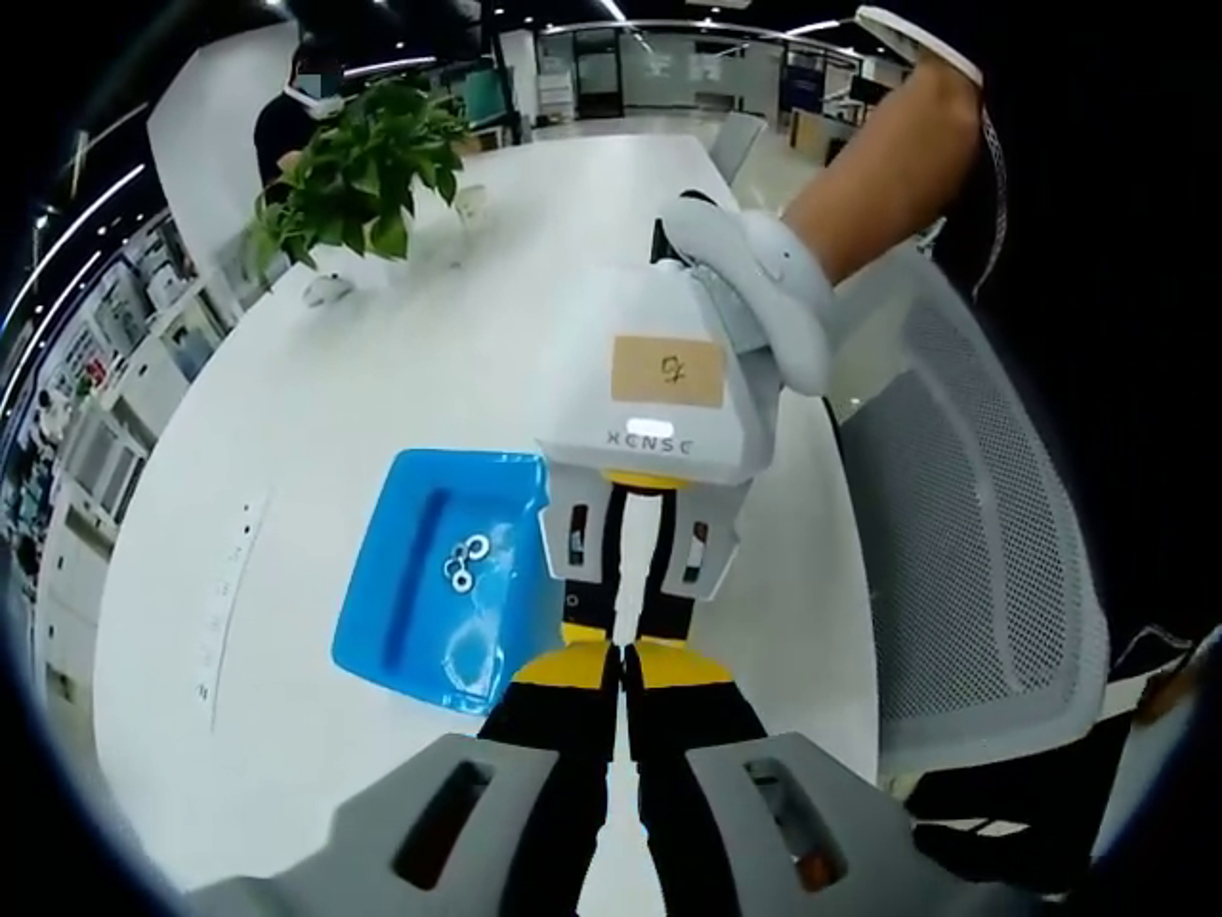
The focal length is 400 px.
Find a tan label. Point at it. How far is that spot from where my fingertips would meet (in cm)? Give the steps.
Where the fingertips would meet: at (630, 649), depth ~ 11.6 cm
Tan label: at (663, 371), depth ~ 8.8 cm
Forward = object depth - fingertip depth = 8.8 - 11.6 = -2.8 cm
Right of the fingertips ~ 0.6 cm
Down from the fingertips ~ -7.8 cm
Straight-line distance = sqrt(forward**2 + right**2 + down**2) = sqrt((-2.8)**2 + 0.6**2 + (-7.8)**2) = 8.3 cm
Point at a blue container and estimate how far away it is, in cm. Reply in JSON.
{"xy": [447, 648], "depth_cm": 23.9}
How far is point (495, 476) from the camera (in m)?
0.28
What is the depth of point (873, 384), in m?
0.33
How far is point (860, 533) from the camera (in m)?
0.31
